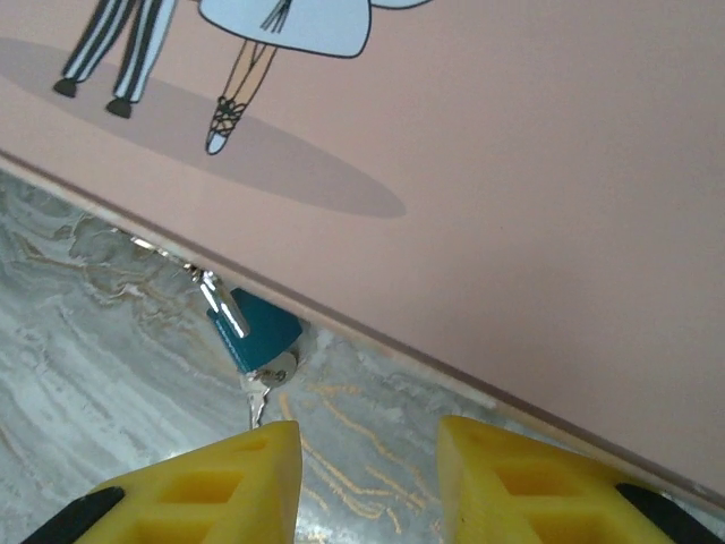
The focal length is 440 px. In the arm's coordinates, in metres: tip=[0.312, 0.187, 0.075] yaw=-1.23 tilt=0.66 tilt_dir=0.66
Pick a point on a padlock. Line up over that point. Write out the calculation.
Padlock: at (258, 329)
Where the gripper would land: (409, 404)
Gap right in the picture ≈ -0.047 m
Gap up in the picture ≈ 0.025 m
Picture right, in the arm's axes = (cos(yaw), sin(yaw)) = (cos(-1.23), sin(-1.23)) = (0.334, -0.942)
Picture up, in the arm's axes = (-sin(yaw), cos(yaw)) = (0.942, 0.334)
Move = gap right * picture right + gap up * picture up = -0.047 * (0.334, -0.942) + 0.025 * (0.942, 0.334) = (0.008, 0.053) m
Target = tip + move = (0.312, 0.187) + (0.008, 0.053) = (0.320, 0.240) m
Length of the move = sqrt(0.008^2 + 0.053^2) = 0.054 m
Lined up before moving (within 0.02 m)? 0.054 >= 0.02, so no
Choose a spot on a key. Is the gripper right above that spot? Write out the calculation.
Key: at (258, 391)
Where the gripper would land: (409, 404)
Gap right in the picture ≈ -0.055 m
Gap up in the picture ≈ 0.003 m
Picture right, in the arm's axes = (cos(yaw), sin(yaw)) = (cos(-1.23), sin(-1.23)) = (0.334, -0.942)
Picture up, in the arm's axes = (-sin(yaw), cos(yaw)) = (0.942, 0.334)
Move = gap right * picture right + gap up * picture up = -0.055 * (0.334, -0.942) + 0.003 * (0.942, 0.334) = (-0.016, 0.053) m
Target = tip + move = (0.312, 0.187) + (-0.016, 0.053) = (0.296, 0.240) m
Length of the move = sqrt((-0.016)^2 + 0.053^2) = 0.055 m
Lined up (within 0.02 m)? 0.055 >= 0.02, so no
